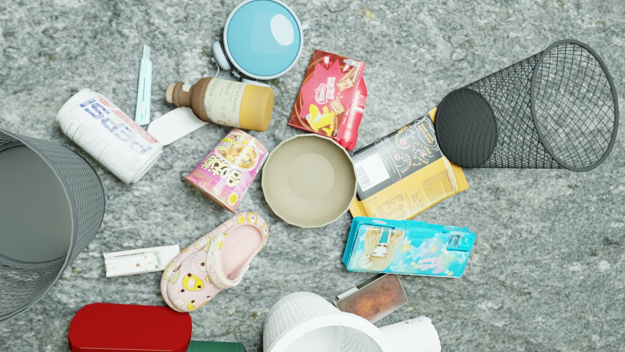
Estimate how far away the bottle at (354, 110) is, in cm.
75.4
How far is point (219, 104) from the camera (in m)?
0.641
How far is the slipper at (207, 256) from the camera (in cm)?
69.5
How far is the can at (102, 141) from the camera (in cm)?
65.8
